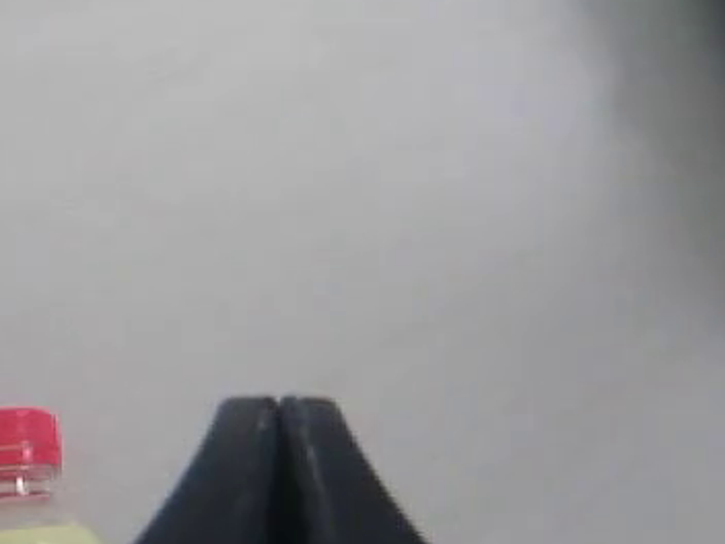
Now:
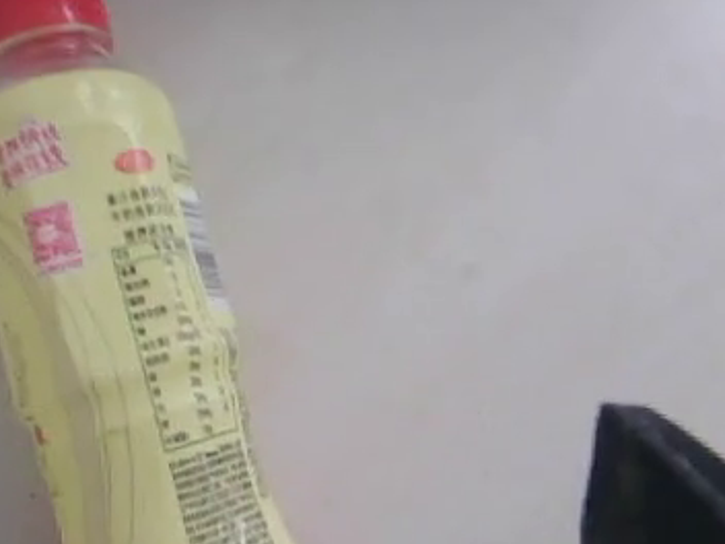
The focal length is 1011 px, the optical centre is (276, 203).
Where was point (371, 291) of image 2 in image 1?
out of view
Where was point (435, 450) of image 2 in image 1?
out of view
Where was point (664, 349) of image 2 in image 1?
out of view
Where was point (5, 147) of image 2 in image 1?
out of view
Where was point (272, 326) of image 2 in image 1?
out of view
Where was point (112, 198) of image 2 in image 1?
out of view
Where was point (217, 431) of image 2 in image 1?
out of view
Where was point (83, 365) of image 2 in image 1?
out of view
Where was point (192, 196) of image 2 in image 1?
out of view
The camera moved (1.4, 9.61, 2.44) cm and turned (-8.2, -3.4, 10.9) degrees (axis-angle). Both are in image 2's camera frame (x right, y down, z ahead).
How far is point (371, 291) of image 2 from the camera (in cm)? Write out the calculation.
Same point in image 1: out of view, so can't triangulate
Estimated depth ≈ 33.1 cm
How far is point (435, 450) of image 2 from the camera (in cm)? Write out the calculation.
Same point in image 1: out of view, so can't triangulate
Estimated depth ≈ 32.0 cm
